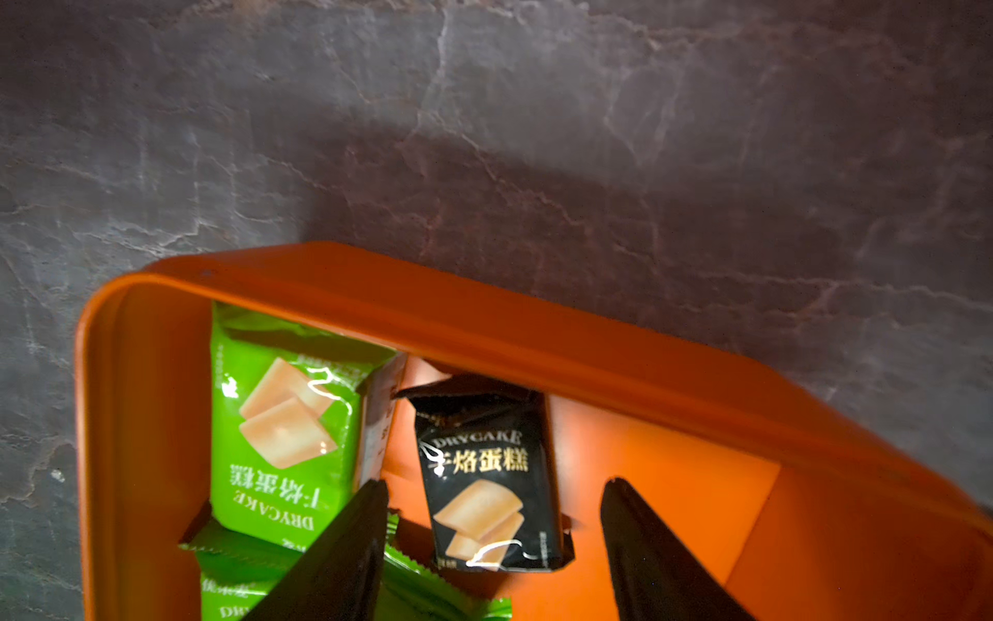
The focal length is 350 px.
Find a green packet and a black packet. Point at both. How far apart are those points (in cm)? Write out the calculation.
Green packet: at (305, 384), depth: about 9.9 cm
Black packet: at (481, 423), depth: about 11.1 cm
Difference in the image plane: about 5.2 cm
Depth difference = 11.1 - 9.9 = 1.2 cm
Straight-line distance = sqrt(difference in the image plane^2 + depth difference^2) = sqrt(5.2^2 + 1.2^2) = 5.3 cm
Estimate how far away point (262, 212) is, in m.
0.12
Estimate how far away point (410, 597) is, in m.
0.13
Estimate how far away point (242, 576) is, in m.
0.12
